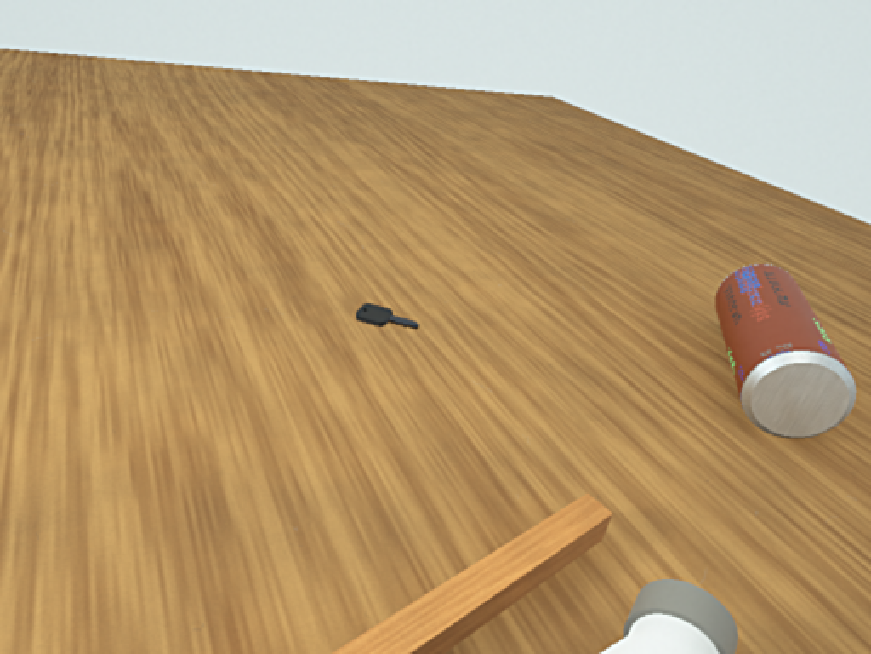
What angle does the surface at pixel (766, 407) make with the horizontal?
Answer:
90 degrees
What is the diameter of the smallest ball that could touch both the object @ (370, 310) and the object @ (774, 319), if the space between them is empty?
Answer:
18.1 cm
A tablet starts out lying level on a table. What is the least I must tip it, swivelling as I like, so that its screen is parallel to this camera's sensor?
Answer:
61 degrees
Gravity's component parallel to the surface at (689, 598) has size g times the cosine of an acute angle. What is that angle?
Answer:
81 degrees
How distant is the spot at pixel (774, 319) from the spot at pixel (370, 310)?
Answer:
23.2 cm
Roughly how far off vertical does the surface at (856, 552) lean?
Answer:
90 degrees
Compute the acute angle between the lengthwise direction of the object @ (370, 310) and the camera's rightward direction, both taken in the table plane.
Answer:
15 degrees
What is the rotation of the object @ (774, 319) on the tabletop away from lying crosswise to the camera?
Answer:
74 degrees
